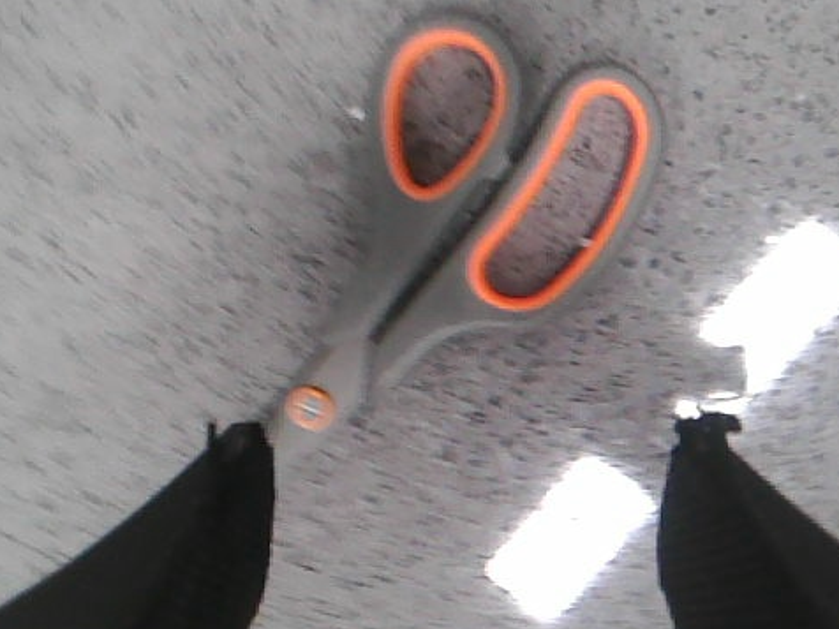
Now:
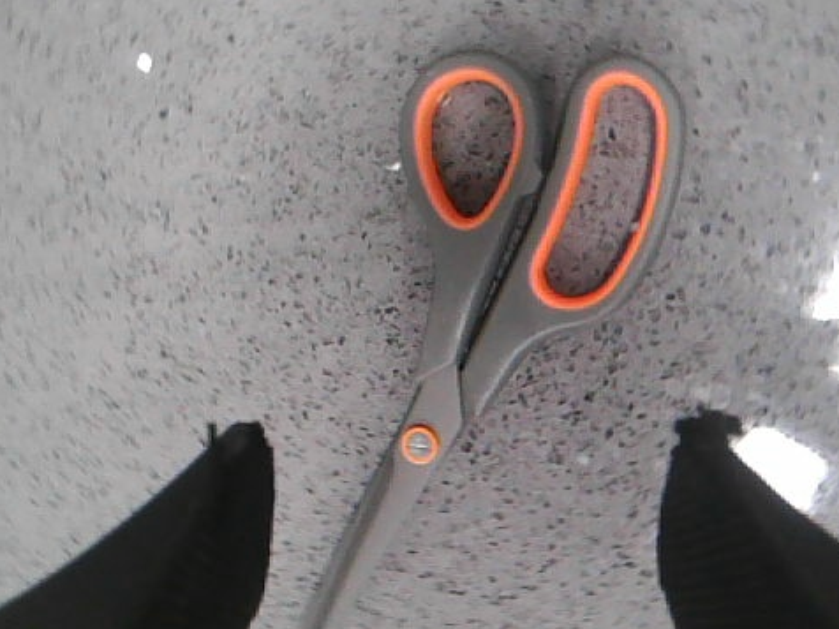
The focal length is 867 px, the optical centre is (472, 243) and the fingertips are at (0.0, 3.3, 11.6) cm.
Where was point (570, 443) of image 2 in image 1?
[464, 442]
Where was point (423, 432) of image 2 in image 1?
[315, 395]
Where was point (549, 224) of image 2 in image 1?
[501, 217]
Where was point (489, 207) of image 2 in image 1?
[444, 181]
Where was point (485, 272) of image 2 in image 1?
[424, 248]
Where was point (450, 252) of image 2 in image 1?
[392, 218]
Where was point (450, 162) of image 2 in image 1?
[415, 125]
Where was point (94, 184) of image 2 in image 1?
[16, 35]
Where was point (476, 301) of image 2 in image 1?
[407, 275]
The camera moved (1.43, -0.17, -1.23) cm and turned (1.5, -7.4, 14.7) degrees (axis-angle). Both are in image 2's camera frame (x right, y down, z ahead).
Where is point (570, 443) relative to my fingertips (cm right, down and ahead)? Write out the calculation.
Same point in image 1: (464, 442)
Lens distortion: small
Without the rotation = (464, 442) rotated by (-1.5, 7.4, -14.7) degrees = (630, 449)
Parallax in x = 630 - 570 = 60 px
Pixels from centre = 630 - 472 = 158 px
Depth = (focal length · move right - pixels from centre · move ahead) / parallax = (867 · 1.43 - 158 · (-1.23)) / 60 = (1239.81 - (-194.34)) / 60 = 1434.15 / 60 = 23.9 cm
Right of the camera = (x - centre x) · depth / focal length = (570 - 472) · 23.9 / 867 = 2.7 cm
Down from the camera = (y - centre y) · depth / focal length = (443 - 243) · 23.9 / 867 = 5.5 cm
From the fingertips = (right, down, depth) - fingertips = (2.7, 5.5, 23.9) - (0.0, 3.3, 11.6) = (2.7, 2.2, 12.3) cm
Between the fingers? no
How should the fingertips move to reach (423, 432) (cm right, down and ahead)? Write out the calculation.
Same point in image 1: (315, 395)
Lens distortion: small
Without the rotation = (315, 395) rotated by (-1.5, 7.4, -14.7) degrees = (473, 437)
Parallax in x = 473 - 423 = 50 px
Pixels from centre = 473 - 472 = 1 px
Depth = (focal length · move right - pixels from centre · move ahead) / parallax = (867 · 1.43 - 1 · (-1.23)) / 50 = (1239.81 - (-1.23)) / 50 = 1241.04 / 50 = 24.8 cm
Right of the camera = (x - centre x) · depth / focal length = (423 - 472) · 24.8 / 867 = -1.4 cm
Down from the camera = (y - centre y) · depth / focal length = (432 - 243) · 24.8 / 867 = 5.4 cm
From the fingertips = (right, down, depth) - fingertips = (-1.4, 5.4, 24.8) - (0.0, 3.3, 11.6) = (-1.4, 2.1, 13.2) cm
Between the fingers? no
